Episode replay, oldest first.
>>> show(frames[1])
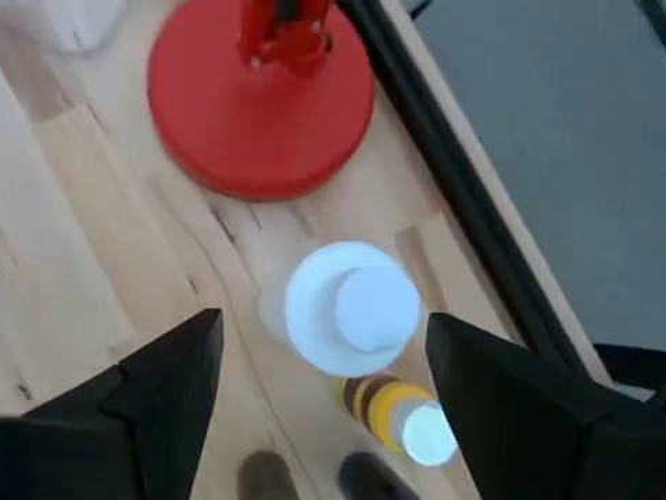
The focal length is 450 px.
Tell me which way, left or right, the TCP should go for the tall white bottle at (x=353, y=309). Easy: right.
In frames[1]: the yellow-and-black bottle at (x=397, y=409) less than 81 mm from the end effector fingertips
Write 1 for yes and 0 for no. 0
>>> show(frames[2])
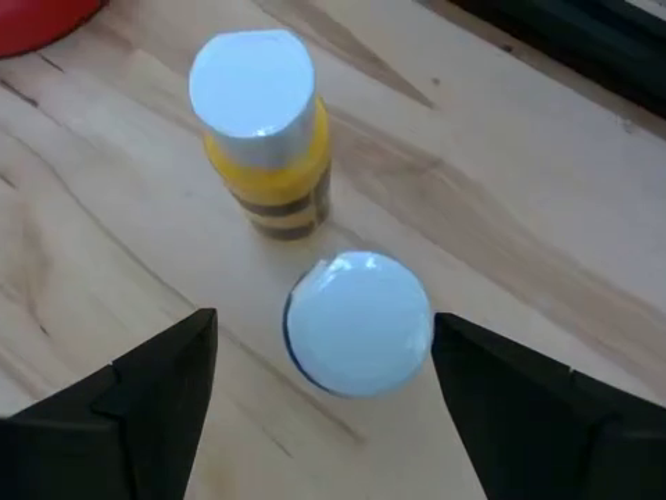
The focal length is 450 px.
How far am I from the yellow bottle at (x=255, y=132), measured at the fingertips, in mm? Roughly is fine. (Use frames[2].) Estimated at 49 mm.
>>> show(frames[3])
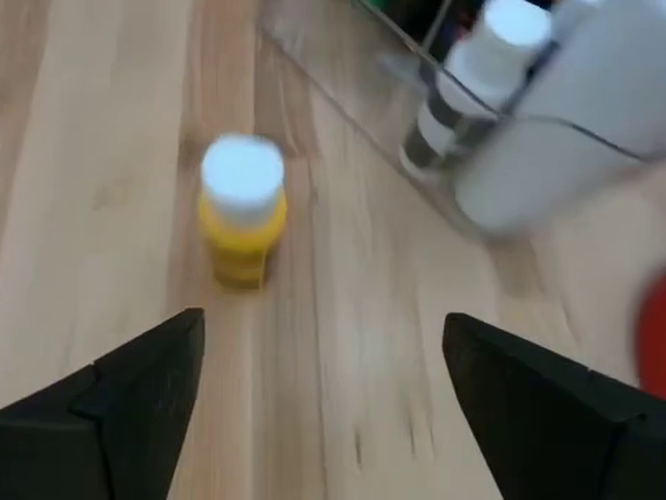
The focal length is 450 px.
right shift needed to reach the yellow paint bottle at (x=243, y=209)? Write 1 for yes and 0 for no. 0
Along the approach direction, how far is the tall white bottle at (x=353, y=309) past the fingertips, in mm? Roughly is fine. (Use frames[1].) Roughly 35 mm.
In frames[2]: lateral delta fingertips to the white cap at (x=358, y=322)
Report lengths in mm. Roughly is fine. Something like 3 mm to the right.
